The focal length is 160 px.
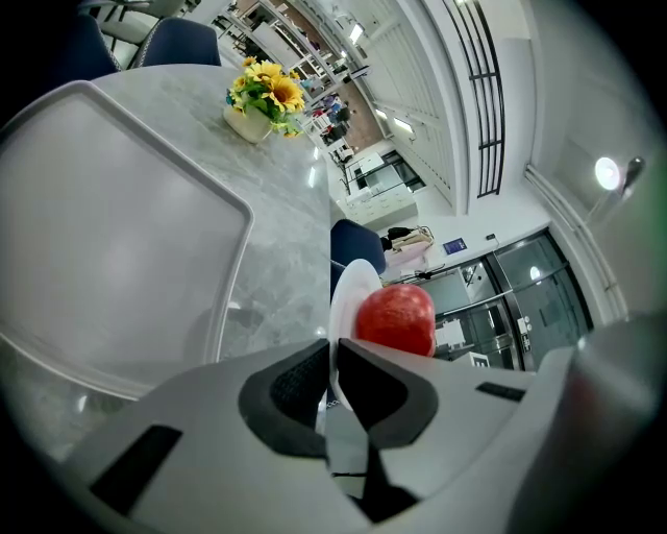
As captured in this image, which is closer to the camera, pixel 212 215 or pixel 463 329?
pixel 212 215

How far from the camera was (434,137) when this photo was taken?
2.387 m

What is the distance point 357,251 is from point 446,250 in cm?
302.1

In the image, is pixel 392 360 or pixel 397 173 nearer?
pixel 392 360

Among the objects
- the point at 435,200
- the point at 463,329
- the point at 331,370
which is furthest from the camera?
the point at 435,200

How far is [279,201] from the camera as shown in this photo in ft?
1.103

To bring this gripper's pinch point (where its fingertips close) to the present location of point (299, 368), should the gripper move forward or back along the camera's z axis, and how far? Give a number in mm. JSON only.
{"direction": "back", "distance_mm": 37}

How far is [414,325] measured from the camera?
0.380ft

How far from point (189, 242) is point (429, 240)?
3.434m

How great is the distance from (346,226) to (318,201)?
359 mm

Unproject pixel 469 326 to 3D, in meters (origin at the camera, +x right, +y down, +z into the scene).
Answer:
(2.560, 1.158, 2.301)

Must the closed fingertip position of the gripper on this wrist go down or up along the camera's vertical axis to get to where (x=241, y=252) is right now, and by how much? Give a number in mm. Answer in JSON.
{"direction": "up", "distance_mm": 70}

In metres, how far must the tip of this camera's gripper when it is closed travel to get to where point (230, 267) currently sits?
0.158

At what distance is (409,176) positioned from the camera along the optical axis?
4.258 metres

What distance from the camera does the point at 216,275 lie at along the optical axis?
164 millimetres

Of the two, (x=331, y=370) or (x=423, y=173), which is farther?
(x=423, y=173)

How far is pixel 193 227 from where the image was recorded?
152 millimetres

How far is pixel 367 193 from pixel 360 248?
4.181 m

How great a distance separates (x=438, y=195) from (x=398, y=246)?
6.575 ft

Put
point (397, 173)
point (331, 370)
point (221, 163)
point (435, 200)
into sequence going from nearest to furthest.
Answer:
point (331, 370)
point (221, 163)
point (435, 200)
point (397, 173)

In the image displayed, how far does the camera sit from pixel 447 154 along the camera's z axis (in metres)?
2.197

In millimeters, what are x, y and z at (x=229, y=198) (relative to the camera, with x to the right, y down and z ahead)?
(-153, -99, 199)

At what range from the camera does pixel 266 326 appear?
214 millimetres

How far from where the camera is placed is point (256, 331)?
0.199 meters

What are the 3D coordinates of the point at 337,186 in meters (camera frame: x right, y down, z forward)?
(0.120, -2.386, 4.438)

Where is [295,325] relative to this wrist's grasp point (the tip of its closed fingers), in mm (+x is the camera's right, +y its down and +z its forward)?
(-74, 53, 152)

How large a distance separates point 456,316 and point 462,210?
7.571 ft
